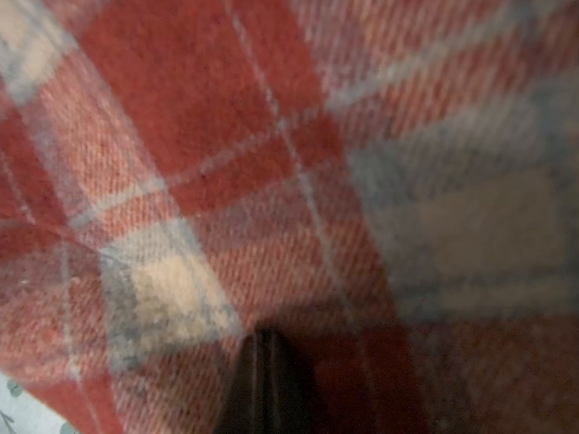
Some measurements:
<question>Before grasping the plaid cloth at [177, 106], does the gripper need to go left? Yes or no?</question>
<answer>Yes</answer>
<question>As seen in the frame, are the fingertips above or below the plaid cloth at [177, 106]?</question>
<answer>In the frame, the fingertips are below the plaid cloth at [177, 106].</answer>
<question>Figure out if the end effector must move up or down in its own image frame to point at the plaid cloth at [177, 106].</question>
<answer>Up.</answer>
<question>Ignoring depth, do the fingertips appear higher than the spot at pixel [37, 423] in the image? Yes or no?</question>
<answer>Yes.</answer>
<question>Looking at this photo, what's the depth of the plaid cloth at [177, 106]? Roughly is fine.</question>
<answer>Depth: 0.08 metres.</answer>
